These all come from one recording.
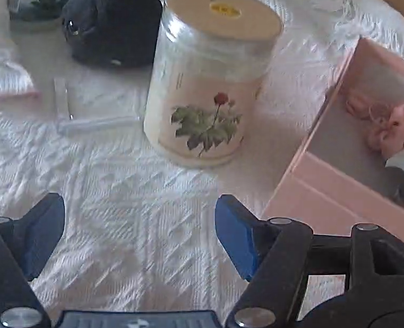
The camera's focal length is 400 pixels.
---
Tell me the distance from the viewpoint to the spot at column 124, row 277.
About 19.9cm

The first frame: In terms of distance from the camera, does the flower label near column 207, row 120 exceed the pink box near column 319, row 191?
Yes

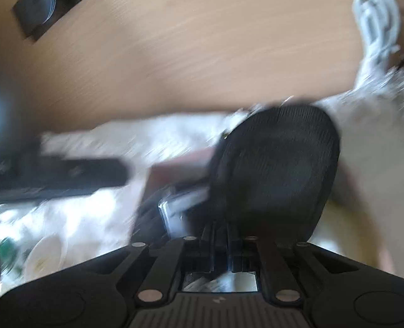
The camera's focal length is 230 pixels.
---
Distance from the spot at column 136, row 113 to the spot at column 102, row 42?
About 12.1cm

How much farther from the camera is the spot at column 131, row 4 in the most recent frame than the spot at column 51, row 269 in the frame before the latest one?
4.0cm

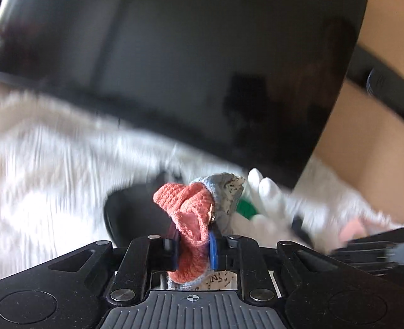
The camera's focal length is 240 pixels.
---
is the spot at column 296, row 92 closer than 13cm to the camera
No

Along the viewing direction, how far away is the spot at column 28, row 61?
About 34.1cm

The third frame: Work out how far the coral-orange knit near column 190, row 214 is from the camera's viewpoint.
About 12.4cm

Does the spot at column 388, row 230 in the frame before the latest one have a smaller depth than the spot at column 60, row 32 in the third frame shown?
Yes

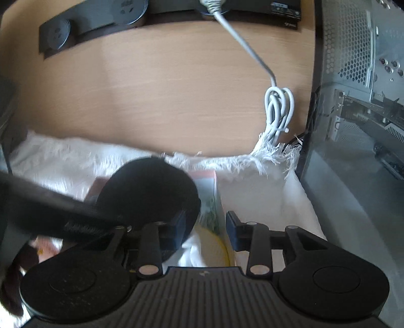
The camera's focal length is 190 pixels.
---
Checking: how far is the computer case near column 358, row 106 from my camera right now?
About 18.5cm

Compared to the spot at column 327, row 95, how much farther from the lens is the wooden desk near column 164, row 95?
About 9.5cm

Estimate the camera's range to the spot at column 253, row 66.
About 25.9cm

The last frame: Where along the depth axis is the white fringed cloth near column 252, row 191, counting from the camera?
About 30.2cm

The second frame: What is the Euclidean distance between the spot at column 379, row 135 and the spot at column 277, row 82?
About 14.4cm

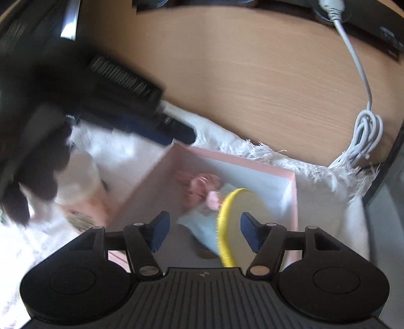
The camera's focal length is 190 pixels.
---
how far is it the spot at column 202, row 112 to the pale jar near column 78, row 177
About 23.9cm

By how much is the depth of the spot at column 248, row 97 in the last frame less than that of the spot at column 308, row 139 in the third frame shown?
4.5cm

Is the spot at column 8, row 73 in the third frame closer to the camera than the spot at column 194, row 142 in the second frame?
No

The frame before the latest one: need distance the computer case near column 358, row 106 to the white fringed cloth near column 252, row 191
About 21.8cm

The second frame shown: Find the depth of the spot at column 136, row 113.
About 34.0cm

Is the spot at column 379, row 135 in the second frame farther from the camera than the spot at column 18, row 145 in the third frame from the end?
No

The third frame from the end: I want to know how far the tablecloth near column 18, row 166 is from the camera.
About 24.0cm

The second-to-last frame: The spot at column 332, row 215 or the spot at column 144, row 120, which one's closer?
The spot at column 332, row 215

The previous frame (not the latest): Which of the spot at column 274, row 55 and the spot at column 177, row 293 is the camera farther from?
The spot at column 274, row 55

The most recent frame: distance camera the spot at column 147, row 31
About 27.5cm

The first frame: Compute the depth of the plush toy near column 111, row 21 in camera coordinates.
About 27.6cm

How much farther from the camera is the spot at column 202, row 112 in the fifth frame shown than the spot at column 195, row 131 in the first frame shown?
9.2cm

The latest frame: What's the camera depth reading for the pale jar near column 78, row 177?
About 17.6cm

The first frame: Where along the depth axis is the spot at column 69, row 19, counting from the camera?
About 28.2cm

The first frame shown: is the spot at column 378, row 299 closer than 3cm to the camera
No

